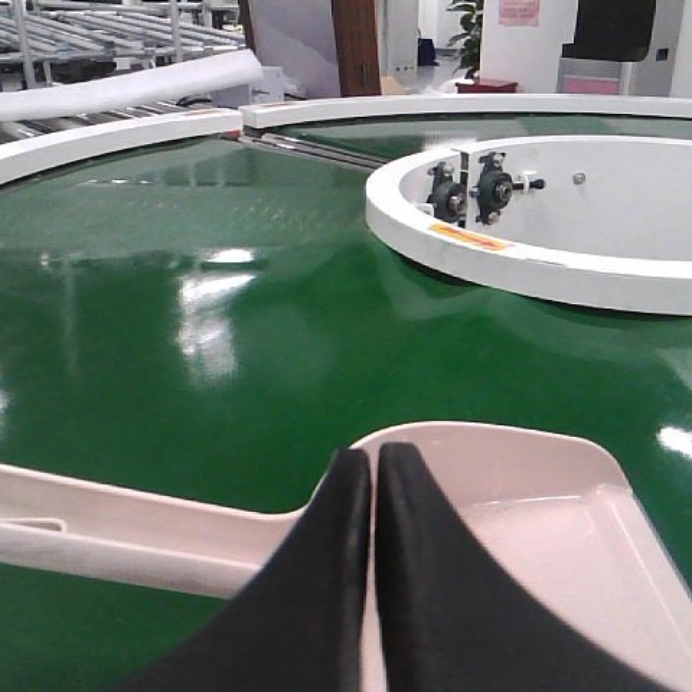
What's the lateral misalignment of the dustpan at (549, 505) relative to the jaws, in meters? Estimate: 0.09 meters to the right.
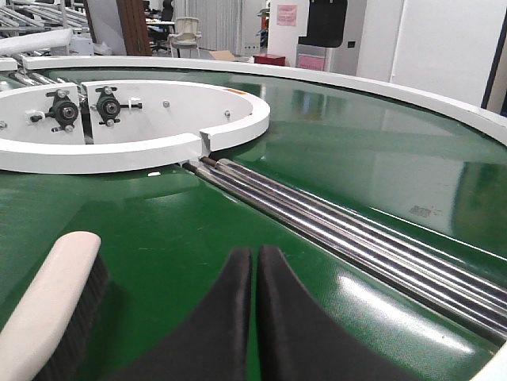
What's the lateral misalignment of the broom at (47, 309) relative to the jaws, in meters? Estimate: 0.13 meters to the left.
